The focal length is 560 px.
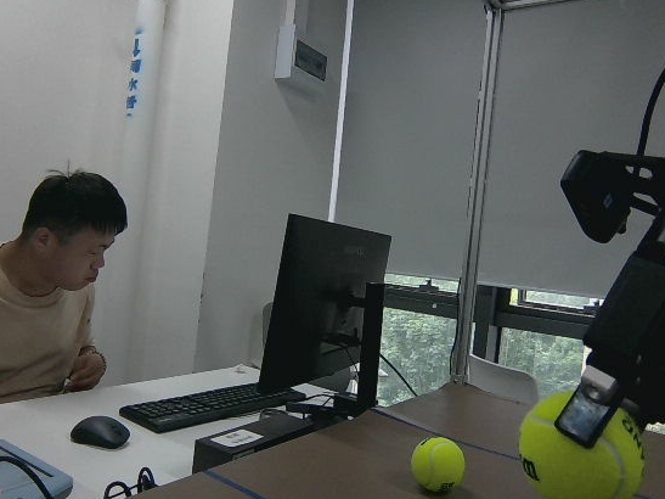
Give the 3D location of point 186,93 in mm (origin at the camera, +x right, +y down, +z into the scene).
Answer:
(-603, -646, 2343)

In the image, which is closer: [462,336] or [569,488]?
[569,488]

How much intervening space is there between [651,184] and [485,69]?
40.60 inches

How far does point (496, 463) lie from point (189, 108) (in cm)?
192.9

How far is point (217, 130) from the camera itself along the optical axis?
2.259 m

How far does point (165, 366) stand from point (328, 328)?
139.7 centimetres

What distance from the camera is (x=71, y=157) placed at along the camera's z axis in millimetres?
2308

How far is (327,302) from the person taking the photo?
1.122 metres

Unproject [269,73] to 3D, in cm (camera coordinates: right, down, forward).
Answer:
(-27.6, -76.8, 247.4)

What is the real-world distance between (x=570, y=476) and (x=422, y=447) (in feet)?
1.411

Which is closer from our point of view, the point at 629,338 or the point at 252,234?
the point at 629,338

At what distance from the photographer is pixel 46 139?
2.219 m

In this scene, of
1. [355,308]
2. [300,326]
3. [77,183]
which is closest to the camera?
[300,326]

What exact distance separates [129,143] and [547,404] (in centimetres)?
227.2

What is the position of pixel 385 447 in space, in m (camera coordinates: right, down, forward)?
(0.082, 0.302, 0.862)

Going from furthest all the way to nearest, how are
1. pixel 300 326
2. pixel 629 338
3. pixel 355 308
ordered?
pixel 355 308 > pixel 300 326 > pixel 629 338

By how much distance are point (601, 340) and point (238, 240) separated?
2.160 metres

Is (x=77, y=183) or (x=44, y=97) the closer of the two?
(x=77, y=183)

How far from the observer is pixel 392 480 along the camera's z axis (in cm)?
74.4

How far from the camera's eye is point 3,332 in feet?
3.847

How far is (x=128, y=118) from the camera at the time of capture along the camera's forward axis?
2341 millimetres

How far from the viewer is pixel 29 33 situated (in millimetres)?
2125

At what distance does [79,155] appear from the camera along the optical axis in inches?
91.92
